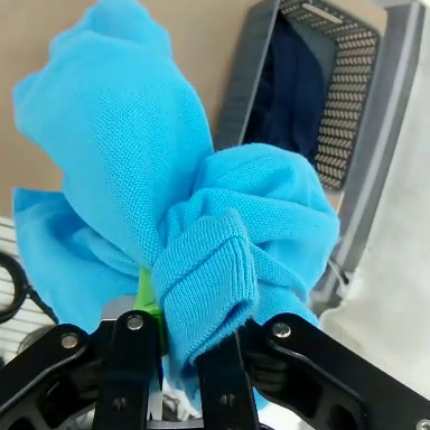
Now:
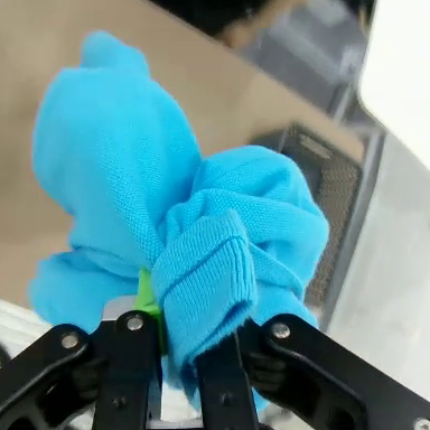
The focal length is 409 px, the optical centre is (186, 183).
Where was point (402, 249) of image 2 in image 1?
out of view
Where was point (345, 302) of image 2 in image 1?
[392, 187]
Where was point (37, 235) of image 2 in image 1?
[18, 142]
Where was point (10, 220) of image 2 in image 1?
out of view
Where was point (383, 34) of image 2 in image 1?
out of view
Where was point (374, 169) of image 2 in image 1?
[415, 45]
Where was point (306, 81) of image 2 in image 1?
out of view
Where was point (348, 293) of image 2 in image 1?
[395, 177]
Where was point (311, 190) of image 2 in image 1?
[326, 62]
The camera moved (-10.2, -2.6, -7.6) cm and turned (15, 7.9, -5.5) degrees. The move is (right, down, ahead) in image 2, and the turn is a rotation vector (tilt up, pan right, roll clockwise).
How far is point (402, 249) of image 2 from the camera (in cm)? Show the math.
In image 1: out of view, so can't triangulate
Estimated depth: about 180.1 cm
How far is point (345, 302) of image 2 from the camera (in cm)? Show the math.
In image 1: (392, 187)
Lens distortion: too large to triangulate
Estimated depth: about 196.8 cm
